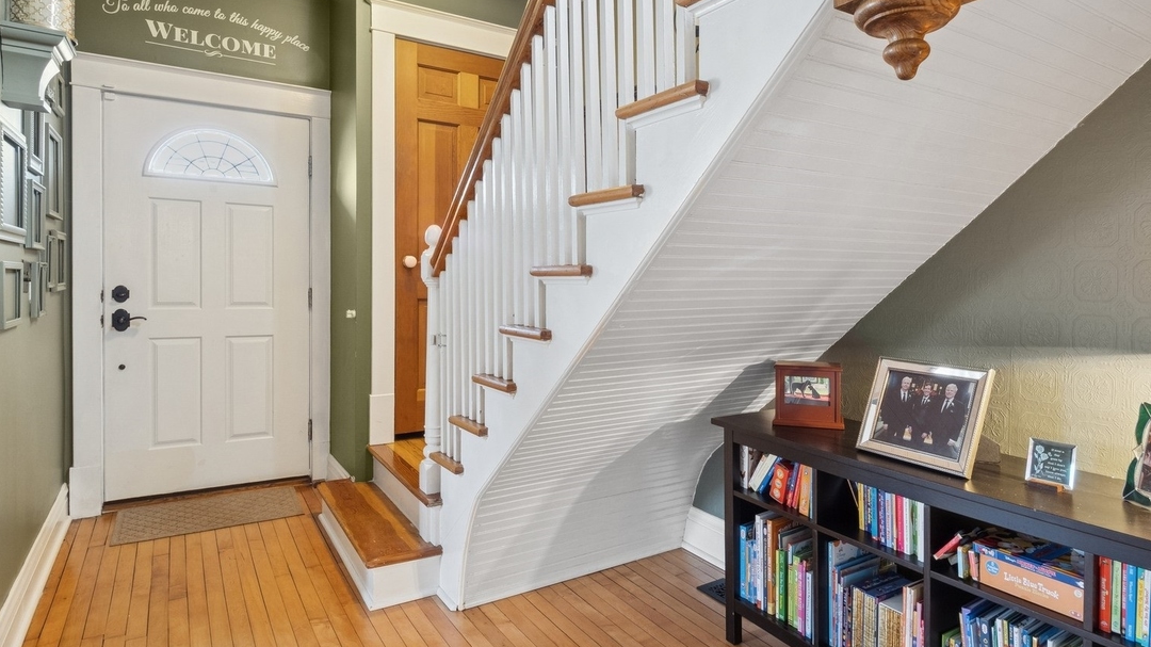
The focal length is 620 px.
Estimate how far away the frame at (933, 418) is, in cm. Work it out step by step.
Edges: (869, 395), (982, 425)
Actual span ~ 28.9 cm
Span in pixels = sqrt((982 - 869)**2 + (425 - 395)**2) = 117 px
Distance = focal length * actual span / span in pixels = 620 * 28.9 / 117 = 153.1 cm
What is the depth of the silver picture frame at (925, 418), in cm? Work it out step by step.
Edges: (869, 395), (982, 425)
Actual span ~ 28.9 cm
Span in pixels = sqrt((982 - 869)**2 + (425 - 395)**2) = 117 px
Distance = focal length * actual span / span in pixels = 620 * 28.9 / 117 = 153.1 cm
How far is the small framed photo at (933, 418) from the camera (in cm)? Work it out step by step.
Edges: (869, 396), (982, 426)
Actual span ~ 29.0 cm
Span in pixels = sqrt((982 - 869)**2 + (426 - 396)**2) = 117 px
Distance = focal length * actual span / span in pixels = 620 * 29.0 / 117 = 153.7 cm
